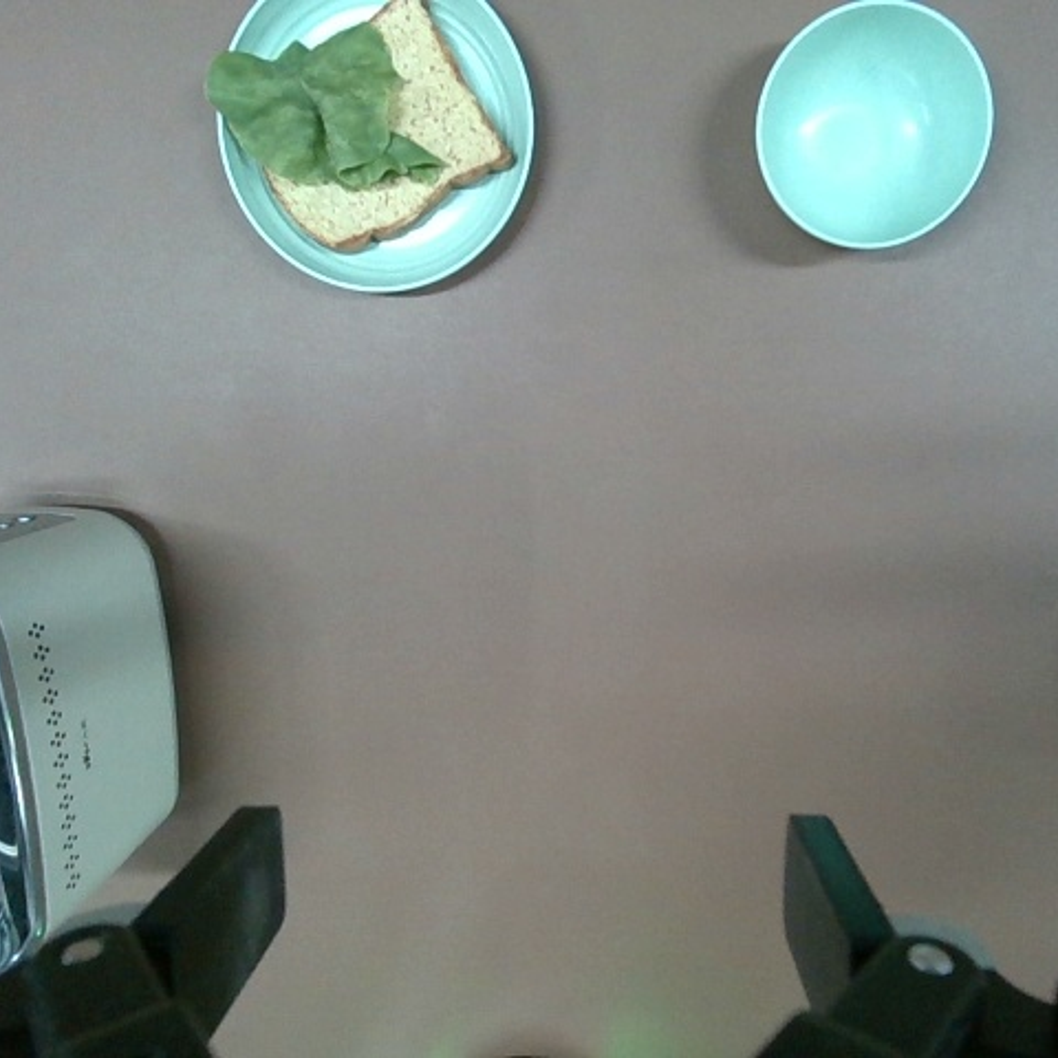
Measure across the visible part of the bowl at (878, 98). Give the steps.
Physical span ≈ 13.6 cm
Opposite edges: (757, 124), (992, 124)
Span in pixels = 992 − 757 = 235 px
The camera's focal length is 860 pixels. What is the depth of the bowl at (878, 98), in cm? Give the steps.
Distance = focal length × physical span ÷ span in pixels = 860 × 13.6 ÷ 235 = 49.8 cm
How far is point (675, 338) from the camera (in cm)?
56.8
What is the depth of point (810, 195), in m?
0.527
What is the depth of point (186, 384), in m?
0.588
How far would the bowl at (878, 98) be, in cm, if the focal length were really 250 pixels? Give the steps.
Distance = focal length × physical span ÷ span in pixels = 250 × 13.6 ÷ 235 = 14.5 cm
